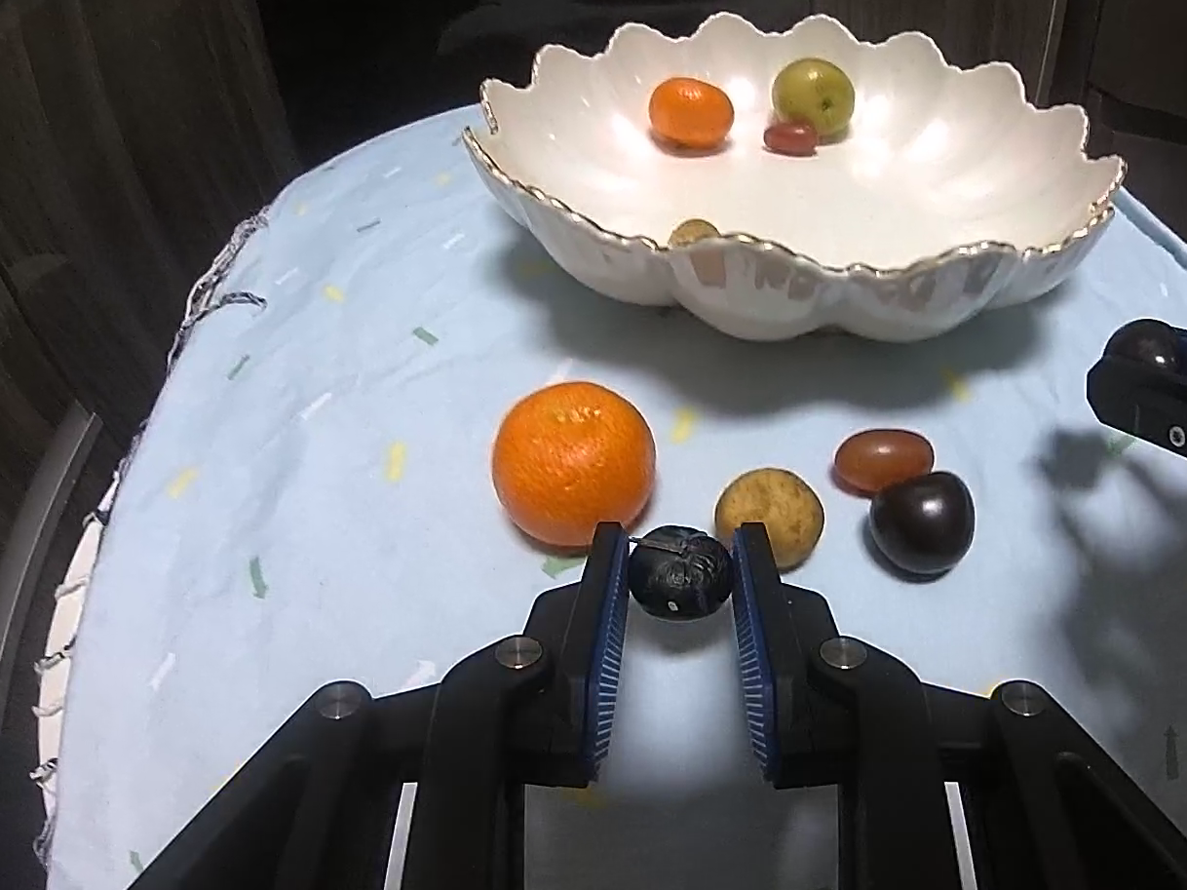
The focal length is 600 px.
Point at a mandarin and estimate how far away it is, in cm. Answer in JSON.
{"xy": [575, 448], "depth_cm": 14.5}
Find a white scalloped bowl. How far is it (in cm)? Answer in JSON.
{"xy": [959, 198], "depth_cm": 27.1}
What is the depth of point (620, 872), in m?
0.099
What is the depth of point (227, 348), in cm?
22.2
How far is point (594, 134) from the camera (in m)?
0.297
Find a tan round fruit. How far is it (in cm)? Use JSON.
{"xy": [770, 497], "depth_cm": 14.5}
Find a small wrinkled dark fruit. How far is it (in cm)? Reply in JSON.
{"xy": [677, 567], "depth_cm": 11.3}
